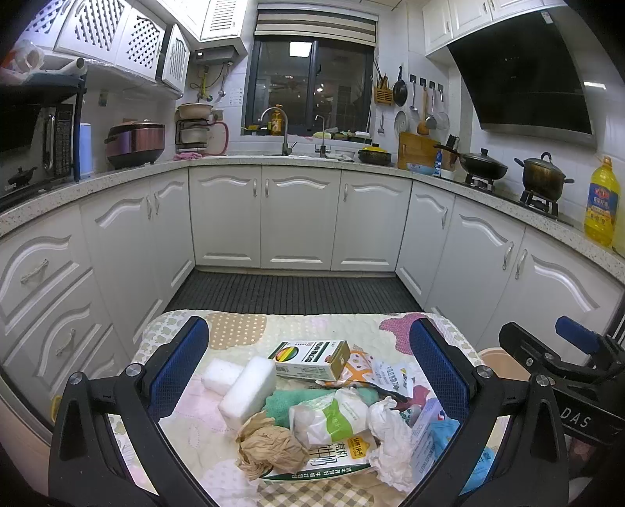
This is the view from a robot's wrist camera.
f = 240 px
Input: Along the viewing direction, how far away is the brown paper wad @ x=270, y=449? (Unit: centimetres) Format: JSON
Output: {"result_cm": 14.7}
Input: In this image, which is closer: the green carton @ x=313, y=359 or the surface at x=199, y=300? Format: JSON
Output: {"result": "green carton @ x=313, y=359"}
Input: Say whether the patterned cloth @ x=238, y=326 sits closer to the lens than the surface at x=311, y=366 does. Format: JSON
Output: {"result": false}
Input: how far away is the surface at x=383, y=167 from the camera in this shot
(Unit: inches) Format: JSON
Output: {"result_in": 52.5}
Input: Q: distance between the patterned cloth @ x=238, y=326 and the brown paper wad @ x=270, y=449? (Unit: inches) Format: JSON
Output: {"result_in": 10.5}
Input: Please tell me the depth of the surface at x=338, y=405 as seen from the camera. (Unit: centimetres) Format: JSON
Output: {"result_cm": 20.8}
